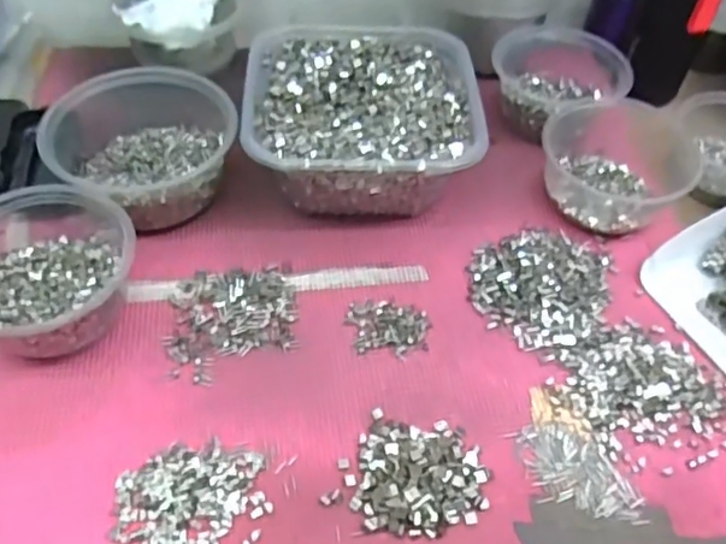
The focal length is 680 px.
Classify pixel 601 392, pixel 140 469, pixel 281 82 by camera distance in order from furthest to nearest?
1. pixel 281 82
2. pixel 601 392
3. pixel 140 469

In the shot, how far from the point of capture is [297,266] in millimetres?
483

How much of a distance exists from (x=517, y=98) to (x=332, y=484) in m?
0.351

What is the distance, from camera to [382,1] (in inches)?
23.63

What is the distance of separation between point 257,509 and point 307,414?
0.211 feet

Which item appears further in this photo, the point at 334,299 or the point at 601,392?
the point at 334,299

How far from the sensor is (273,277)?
0.471 m

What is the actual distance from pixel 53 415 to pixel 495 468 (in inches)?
10.24

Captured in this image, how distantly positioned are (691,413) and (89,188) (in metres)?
0.414

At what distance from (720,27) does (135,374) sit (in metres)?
0.598

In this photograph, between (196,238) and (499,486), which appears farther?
(196,238)

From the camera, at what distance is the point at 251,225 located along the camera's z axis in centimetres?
50.3

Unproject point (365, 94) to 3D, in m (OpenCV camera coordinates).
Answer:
(0.002, -0.141, 0.539)

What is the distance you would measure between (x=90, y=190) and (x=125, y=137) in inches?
3.86

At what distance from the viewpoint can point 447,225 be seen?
1.698 ft

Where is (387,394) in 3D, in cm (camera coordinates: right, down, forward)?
(1.5, 7.6, 42.2)

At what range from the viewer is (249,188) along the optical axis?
1.678 feet

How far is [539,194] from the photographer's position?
53.7 centimetres

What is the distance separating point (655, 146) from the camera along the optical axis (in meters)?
0.560

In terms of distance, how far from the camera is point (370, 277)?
1.579 ft

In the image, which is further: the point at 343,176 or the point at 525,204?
the point at 525,204

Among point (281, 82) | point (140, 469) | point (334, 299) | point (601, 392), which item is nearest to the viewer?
point (140, 469)

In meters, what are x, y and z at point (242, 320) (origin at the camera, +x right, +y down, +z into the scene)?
(-0.080, 0.032, 0.448)
